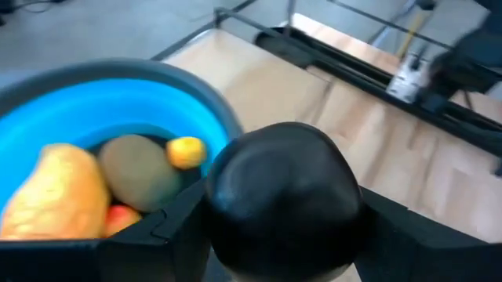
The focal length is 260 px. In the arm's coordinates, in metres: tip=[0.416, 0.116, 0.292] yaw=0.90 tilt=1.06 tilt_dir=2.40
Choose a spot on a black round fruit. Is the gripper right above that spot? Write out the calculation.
Black round fruit: at (282, 199)
Spot straight below the gripper: (276, 187)
Gap right in the picture ≈ -0.005 m (measured in the arm's xy plane; from this camera angle, the point appears right of the landing spot)
Gap up in the picture ≈ -0.022 m
Picture right, in the arm's axes = (cos(yaw), sin(yaw)) = (cos(0.90), sin(0.90)) = (0.622, 0.783)
Picture up, in the arm's axes = (-sin(yaw), cos(yaw)) = (-0.783, 0.622)
Move = gap right * picture right + gap up * picture up = -0.005 * (0.622, 0.783) + (-0.022) * (-0.783, 0.622) = (0.014, -0.018) m
Target = tip + move = (0.416, 0.116) + (0.014, -0.018) = (0.430, 0.098) m
Length of the move = sqrt(0.014^2 + (-0.018)^2) = 0.023 m
Lined up (within 0.02 m)? 0.023 >= 0.02, so no
